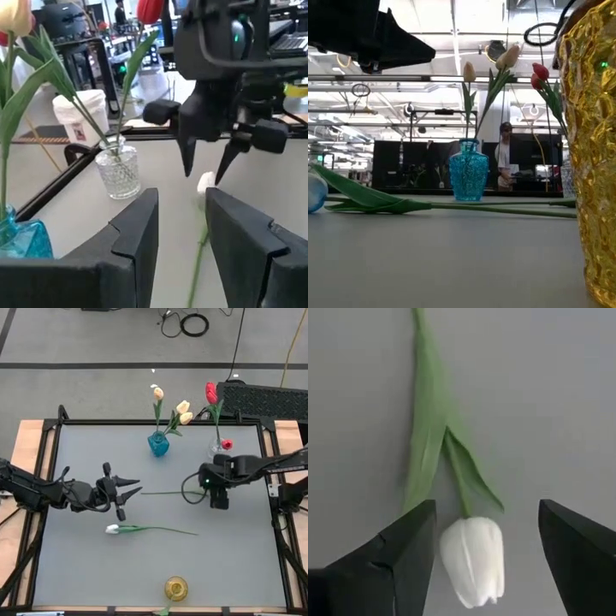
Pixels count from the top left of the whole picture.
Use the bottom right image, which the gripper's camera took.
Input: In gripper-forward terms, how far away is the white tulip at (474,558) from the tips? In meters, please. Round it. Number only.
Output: 0.02
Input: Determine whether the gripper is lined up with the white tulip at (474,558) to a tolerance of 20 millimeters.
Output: No
